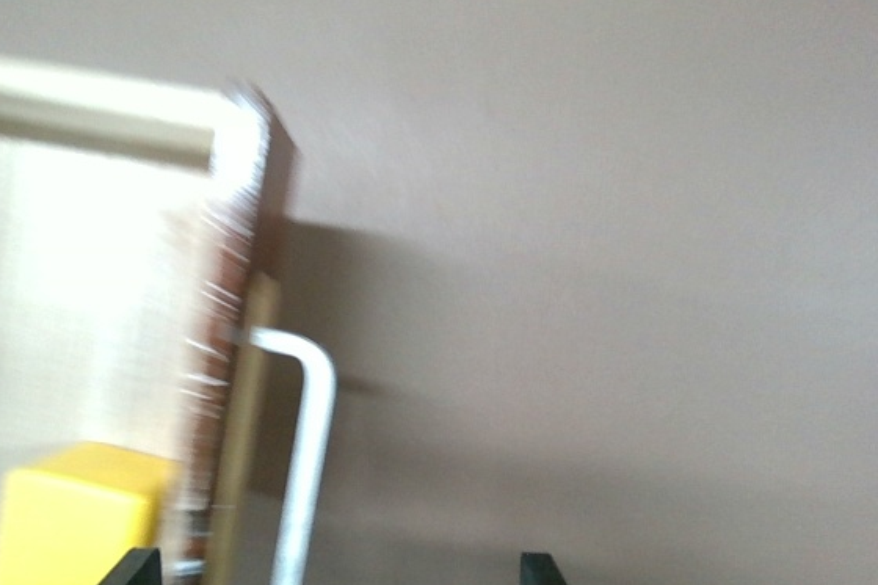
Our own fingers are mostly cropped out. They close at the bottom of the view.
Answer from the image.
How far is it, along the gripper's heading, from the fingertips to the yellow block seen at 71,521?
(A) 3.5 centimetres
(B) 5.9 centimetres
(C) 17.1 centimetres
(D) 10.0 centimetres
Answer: B
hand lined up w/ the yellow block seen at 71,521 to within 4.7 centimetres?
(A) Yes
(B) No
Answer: B
